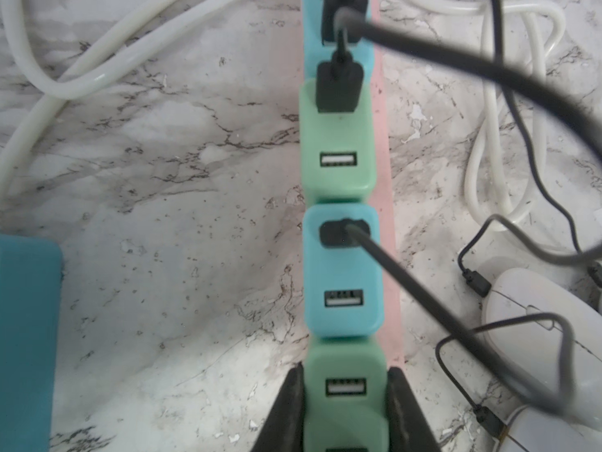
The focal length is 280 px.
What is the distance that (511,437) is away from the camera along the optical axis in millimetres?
142

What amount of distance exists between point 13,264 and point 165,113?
0.09 m

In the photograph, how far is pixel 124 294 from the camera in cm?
15.0

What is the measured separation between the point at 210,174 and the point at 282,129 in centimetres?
4.8

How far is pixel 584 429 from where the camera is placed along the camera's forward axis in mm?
140

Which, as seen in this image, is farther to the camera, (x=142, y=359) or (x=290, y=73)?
(x=290, y=73)

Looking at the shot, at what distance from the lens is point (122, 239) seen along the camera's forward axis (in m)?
0.15

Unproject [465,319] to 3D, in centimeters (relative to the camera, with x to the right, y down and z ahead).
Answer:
(10.5, 5.6, 16.4)

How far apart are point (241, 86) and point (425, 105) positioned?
121mm

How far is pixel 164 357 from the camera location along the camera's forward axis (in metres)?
0.15

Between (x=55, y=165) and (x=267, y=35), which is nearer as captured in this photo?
(x=55, y=165)

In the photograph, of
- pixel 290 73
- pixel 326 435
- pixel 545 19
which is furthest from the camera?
pixel 545 19

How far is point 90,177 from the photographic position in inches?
6.14

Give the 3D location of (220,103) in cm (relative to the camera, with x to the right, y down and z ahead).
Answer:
(-4.5, -6.7, 16.7)

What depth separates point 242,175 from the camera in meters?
0.16

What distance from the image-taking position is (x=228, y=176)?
162 mm

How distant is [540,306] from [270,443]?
17.4cm

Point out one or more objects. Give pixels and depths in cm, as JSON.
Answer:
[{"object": "green USB charger", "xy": [345, 423], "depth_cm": 6.7}]
